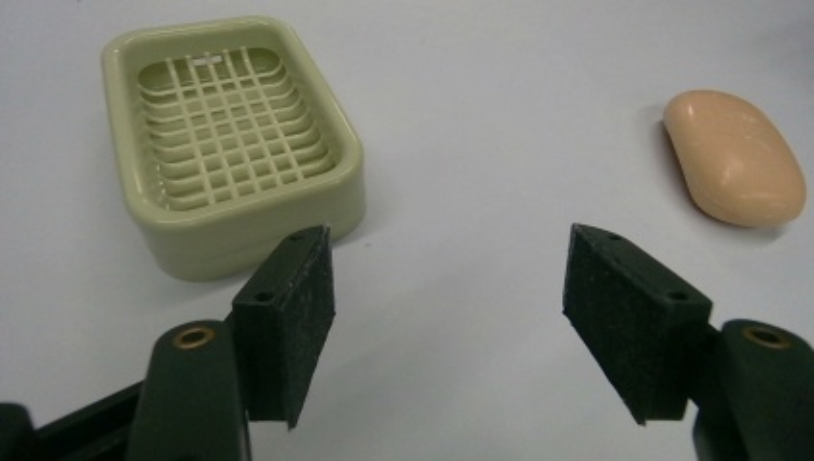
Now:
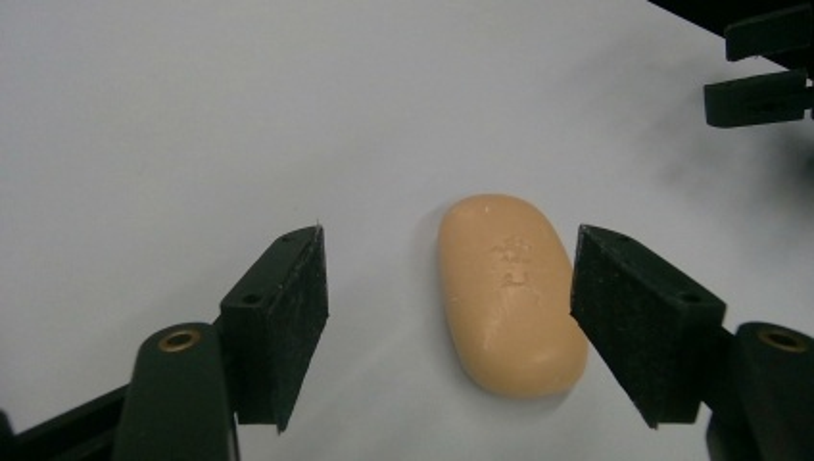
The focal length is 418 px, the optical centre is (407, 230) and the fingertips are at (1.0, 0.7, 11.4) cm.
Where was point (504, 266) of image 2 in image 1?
[736, 129]
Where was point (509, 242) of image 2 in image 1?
[738, 117]
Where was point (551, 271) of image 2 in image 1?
[777, 139]
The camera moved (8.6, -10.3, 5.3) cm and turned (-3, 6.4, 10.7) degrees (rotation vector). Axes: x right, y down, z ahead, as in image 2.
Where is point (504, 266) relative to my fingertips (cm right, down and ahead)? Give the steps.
Same point in image 1: (736, 129)
Lens distortion: small
Corrected for the turn = (736, 129) rotated by (3, -6.4, -10.7) degrees = (647, 62)
Parallax in y = 62 - 266 = -204 px
Pixels from centre = 62 - 230 = -168 px
Depth = (focal length * move down - pixels from centre * move ahead) / parallax = (418 * (-10.3) - (-168) * 5.3) / (-204) = (-4305.4 - (-890.4)) / (-204) = -3415 / (-204) = 16.7 cm
Right of the camera = (x - centre x) * depth / focal length = (504 - 407) * 16.7 / 418 = 3.9 cm
Down from the camera = (y - centre y) * depth / focal length = (266 - 230) * 16.7 / 418 = 1.4 cm
From the fingertips = (right, down, depth) - fingertips = (3.9, 1.4, 16.7) - (1.0, 0.7, 11.4) = (2.9, 0.7, 5.3) cm
Between the fingers? no
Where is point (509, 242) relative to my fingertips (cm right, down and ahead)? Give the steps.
Same point in image 1: (738, 117)
Lens distortion: small
Corrected for the turn = (738, 117) rotated by (3, -6.4, -10.7) degrees = (647, 50)
Parallax in y = 50 - 242 = -192 px
Pixels from centre = 50 - 230 = -180 px
Depth = (focal length * move down - pixels from centre * move ahead) / parallax = (418 * (-10.3) - (-180) * 5.3) / (-192) = (-4305.4 - (-954)) / (-192) = -3351.4 / (-192) = 17.5 cm
Right of the camera = (x - centre x) * depth / focal length = (509 - 407) * 17.5 / 418 = 4.3 cm
Down from the camera = (y - centre y) * depth / focal length = (242 - 230) * 17.5 / 418 = 0.5 cm
From the fingertips = (right, down, depth) - fingertips = (4.3, 0.5, 17.5) - (1.0, 0.7, 11.4) = (3.3, -0.2, 6.1) cm
Between the fingers? no
